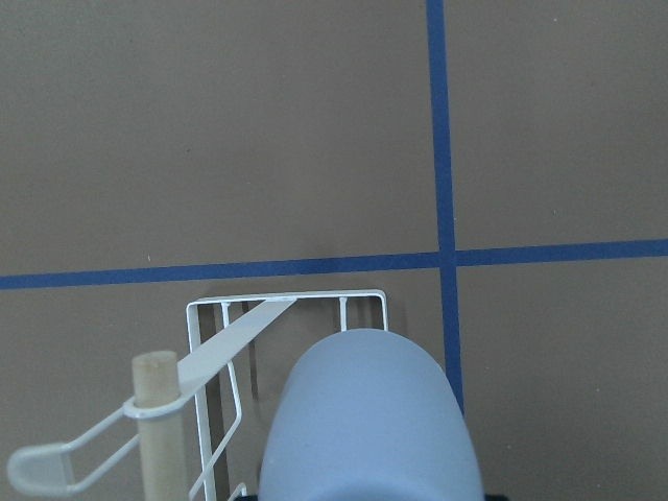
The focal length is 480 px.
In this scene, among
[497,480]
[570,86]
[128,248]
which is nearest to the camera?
[570,86]

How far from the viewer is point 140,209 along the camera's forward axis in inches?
13.19

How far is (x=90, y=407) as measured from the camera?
1.178 ft

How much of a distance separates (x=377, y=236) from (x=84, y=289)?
215 millimetres

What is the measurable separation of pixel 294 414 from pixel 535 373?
21.7 centimetres

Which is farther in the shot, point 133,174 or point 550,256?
point 133,174

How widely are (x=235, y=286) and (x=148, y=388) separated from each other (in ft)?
0.599

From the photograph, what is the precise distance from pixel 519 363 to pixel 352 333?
179 millimetres

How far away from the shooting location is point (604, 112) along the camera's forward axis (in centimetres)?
28.1

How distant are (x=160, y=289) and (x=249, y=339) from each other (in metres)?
0.147

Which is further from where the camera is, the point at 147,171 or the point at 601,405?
the point at 147,171

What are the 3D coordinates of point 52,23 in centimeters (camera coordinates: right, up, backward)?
(-19.3, 15.8, -33.1)

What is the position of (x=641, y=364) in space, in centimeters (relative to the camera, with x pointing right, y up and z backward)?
(18.6, -6.8, -29.2)

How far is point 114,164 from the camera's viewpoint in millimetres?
335

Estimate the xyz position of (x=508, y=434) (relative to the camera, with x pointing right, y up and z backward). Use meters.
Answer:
(0.112, -0.116, -0.309)

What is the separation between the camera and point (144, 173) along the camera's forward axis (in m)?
0.332

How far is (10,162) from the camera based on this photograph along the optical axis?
34.8 cm

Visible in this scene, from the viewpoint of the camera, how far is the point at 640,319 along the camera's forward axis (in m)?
0.290

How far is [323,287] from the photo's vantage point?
32.0cm

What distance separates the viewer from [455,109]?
0.965ft

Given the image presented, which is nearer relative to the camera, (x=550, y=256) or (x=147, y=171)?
(x=550, y=256)

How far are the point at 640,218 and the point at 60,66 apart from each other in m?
0.388

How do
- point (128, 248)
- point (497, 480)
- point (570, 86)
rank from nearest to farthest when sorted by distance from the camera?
point (570, 86) → point (497, 480) → point (128, 248)
